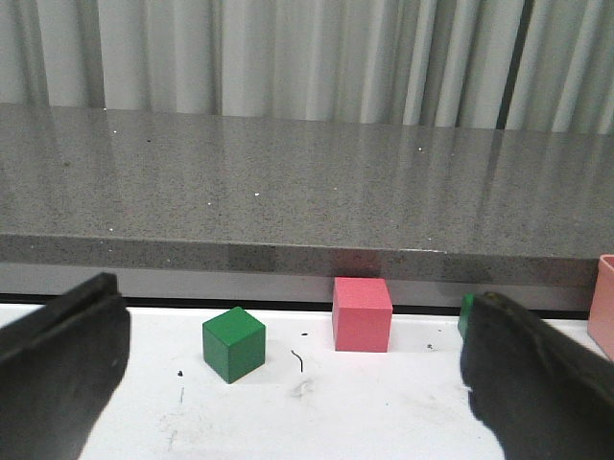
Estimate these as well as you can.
> From the camera's viewpoint, is the surface at (11,204) closer in than the surface at (284,92)?
Yes.
> Looking at this photo, what's the depth of the surface at (454,122)? Roughly is fine.
113 centimetres.
> What is the distance between the camera and the surface at (241,302)? Roughly is fine.
60 centimetres.
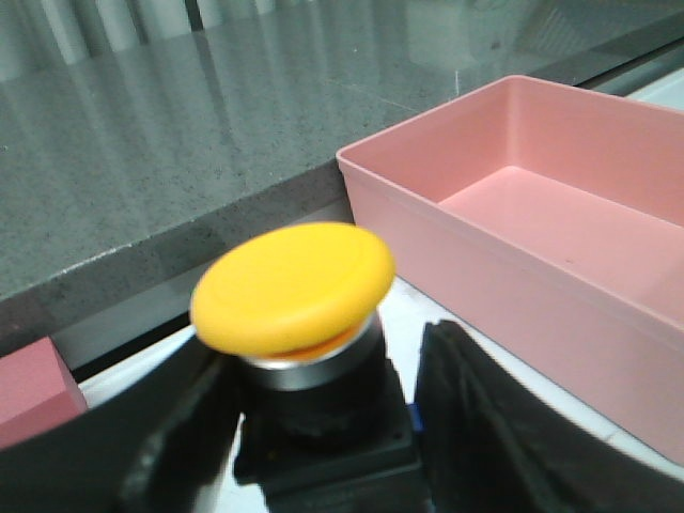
> From the camera's viewpoint, is the surface at (262,322) closer in than the surface at (36,468)?
No.
> Looking at this photo, what's the depth of the surface at (217,449)? Roughly is fine.
9 centimetres.
> What is the distance between the camera and the surface at (292,371)? Roughly is fine.
9 centimetres.
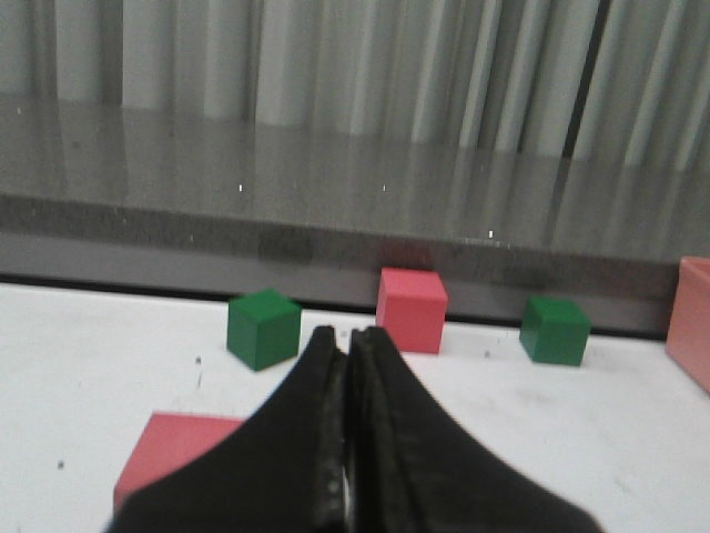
> From the camera's viewpoint, is the surface at (326,20) closer in than the surface at (168,441)?
No.
> Looking at this photo, what's the depth of the surface at (632,493)? Roughly is fine.
39 centimetres.
> What is the distance between the camera and the surface at (191,395)? Roughly is fine.
43 centimetres.
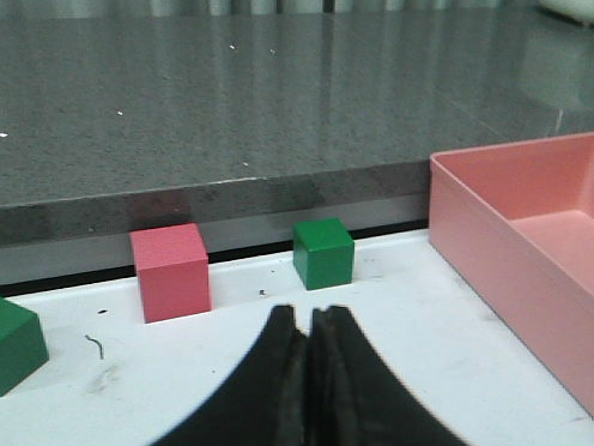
> From the camera's viewpoint, is the surface at (187,267) closer in than the surface at (226,140)?
Yes.
> Looking at this photo, what's the depth of the surface at (525,248)? Roughly is fine.
48 centimetres.
> What is the distance between the camera and the surface at (43,320)? Roughly is fine.
53 centimetres.
